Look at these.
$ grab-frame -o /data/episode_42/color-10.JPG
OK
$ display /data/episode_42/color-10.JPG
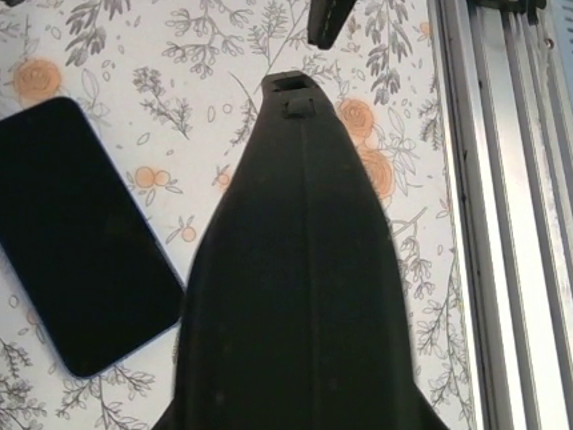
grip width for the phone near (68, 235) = 7.0 cm
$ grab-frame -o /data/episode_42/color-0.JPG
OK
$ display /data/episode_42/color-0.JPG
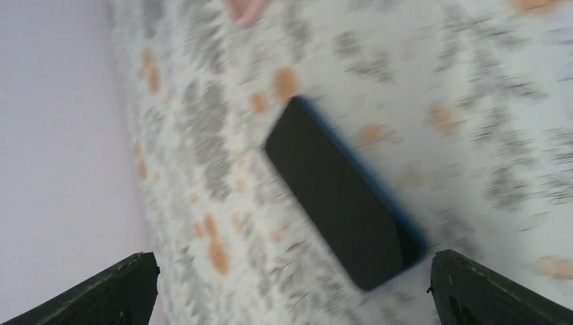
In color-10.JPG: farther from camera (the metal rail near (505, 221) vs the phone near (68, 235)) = The metal rail
